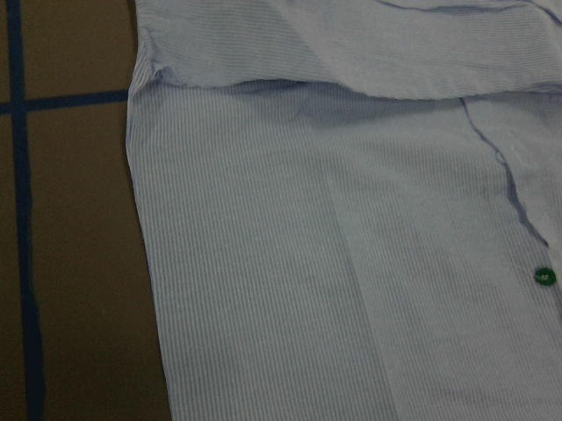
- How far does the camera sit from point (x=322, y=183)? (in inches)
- 11.7 inches
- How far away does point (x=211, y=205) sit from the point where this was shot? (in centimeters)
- 27.7 centimeters
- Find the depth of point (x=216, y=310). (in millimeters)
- 256 millimeters
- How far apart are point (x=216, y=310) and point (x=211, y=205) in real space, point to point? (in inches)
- 2.7 inches
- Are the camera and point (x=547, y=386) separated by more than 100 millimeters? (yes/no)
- yes
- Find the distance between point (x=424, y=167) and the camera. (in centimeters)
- 31.1 centimeters
